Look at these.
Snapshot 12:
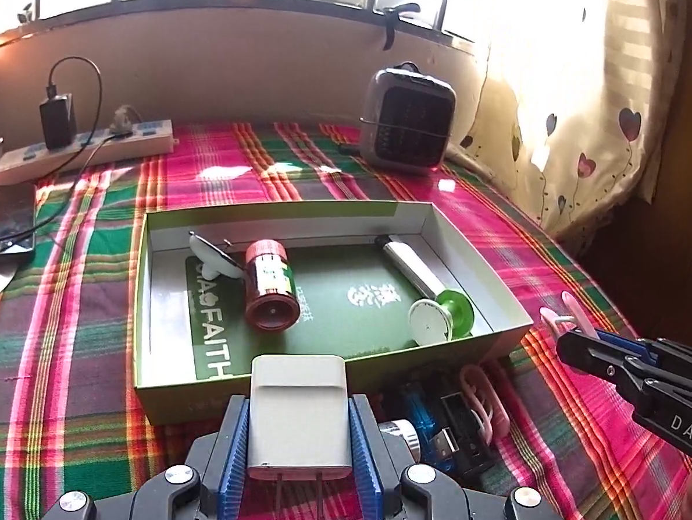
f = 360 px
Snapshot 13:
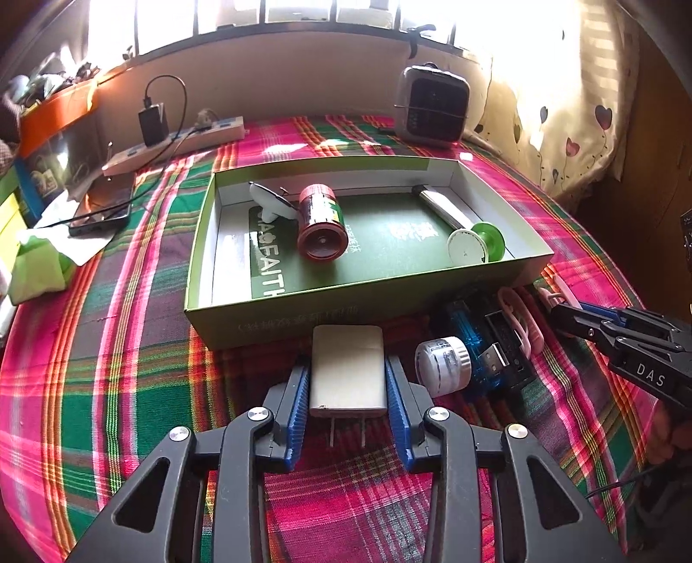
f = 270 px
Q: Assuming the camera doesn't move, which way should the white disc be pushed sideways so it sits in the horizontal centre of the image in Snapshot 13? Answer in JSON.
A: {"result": "left"}
